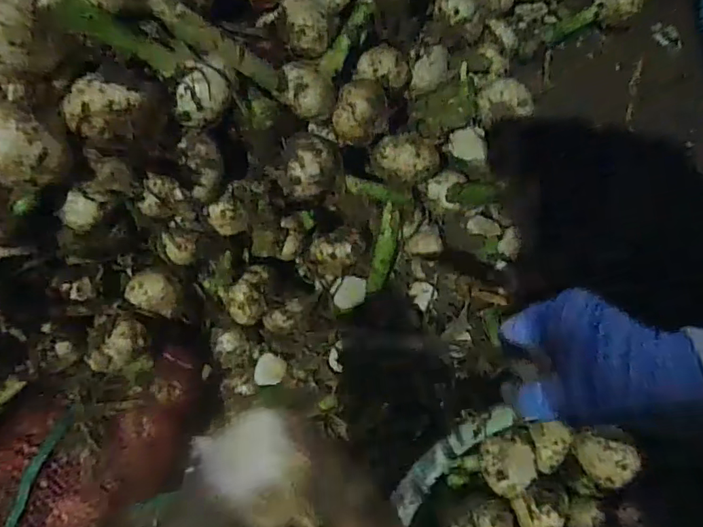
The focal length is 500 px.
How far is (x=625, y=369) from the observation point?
0.290 m

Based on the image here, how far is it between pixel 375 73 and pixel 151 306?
28.6 centimetres

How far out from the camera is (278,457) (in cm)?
24.0

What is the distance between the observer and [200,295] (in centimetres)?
50.1

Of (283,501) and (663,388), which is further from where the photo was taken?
(663,388)

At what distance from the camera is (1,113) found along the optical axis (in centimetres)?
28.6

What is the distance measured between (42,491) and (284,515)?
0.301 metres

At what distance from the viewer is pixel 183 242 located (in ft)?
1.400

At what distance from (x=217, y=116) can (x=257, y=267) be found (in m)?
0.177

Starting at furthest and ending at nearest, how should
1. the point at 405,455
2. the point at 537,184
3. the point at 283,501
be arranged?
the point at 537,184
the point at 405,455
the point at 283,501

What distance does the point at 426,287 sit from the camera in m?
0.538

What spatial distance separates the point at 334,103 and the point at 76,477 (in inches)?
14.86

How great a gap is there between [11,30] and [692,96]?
62.3 cm

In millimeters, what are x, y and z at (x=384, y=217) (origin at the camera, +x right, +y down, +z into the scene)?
(34, -46, 490)

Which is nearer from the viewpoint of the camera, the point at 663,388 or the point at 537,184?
the point at 663,388

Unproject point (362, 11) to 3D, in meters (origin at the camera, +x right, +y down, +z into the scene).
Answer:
(0.009, -0.195, 0.373)

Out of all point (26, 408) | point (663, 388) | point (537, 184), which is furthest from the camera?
point (537, 184)

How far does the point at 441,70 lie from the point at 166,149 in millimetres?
271

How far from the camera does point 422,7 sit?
503mm

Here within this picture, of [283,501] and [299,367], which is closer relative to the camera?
[283,501]

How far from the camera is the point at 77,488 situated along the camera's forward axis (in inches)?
17.65

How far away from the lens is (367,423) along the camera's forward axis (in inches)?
20.02

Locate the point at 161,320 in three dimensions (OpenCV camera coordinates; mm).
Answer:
(-174, 51, 477)
